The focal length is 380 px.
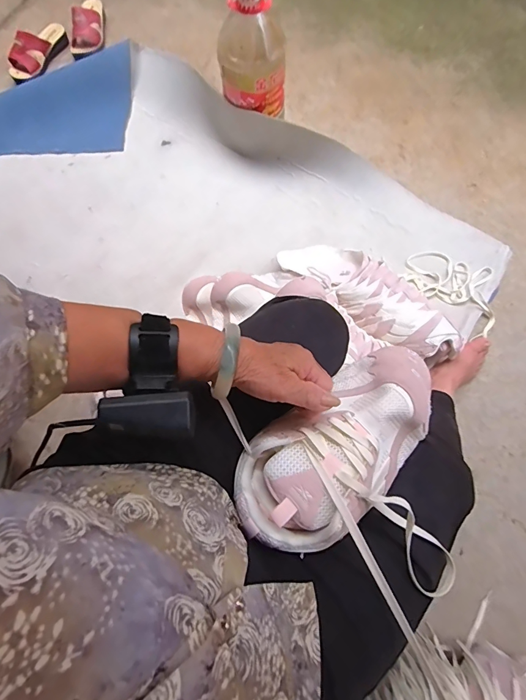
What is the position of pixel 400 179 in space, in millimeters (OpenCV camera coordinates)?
(363, -449, 1003)

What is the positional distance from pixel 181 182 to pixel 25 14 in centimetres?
82.3

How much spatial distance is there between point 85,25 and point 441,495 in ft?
4.808

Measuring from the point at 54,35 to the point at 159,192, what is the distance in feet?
2.062

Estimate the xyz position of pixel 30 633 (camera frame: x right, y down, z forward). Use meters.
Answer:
(-0.101, 0.123, 0.165)

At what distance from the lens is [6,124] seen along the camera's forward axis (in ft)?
3.372

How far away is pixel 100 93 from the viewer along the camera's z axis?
104.0 centimetres

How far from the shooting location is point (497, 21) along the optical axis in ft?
3.739

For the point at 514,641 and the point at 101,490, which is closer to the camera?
the point at 101,490

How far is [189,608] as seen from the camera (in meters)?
0.215

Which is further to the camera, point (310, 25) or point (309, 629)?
point (310, 25)

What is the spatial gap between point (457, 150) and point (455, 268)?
35.4 centimetres

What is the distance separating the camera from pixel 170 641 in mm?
195

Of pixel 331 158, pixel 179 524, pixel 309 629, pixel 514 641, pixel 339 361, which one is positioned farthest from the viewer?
pixel 331 158

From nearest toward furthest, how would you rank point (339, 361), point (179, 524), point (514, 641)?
point (179, 524) < point (339, 361) < point (514, 641)

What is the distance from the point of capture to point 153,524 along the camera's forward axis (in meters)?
0.287

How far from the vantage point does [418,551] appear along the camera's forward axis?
37.6 centimetres

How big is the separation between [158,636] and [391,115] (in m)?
1.243

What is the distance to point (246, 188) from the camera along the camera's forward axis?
3.271 ft

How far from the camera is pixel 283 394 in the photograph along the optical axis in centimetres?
31.9

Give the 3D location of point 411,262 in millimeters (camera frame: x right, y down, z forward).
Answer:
(356, -210, 910)

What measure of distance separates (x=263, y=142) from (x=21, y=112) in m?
0.669

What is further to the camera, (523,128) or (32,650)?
(523,128)
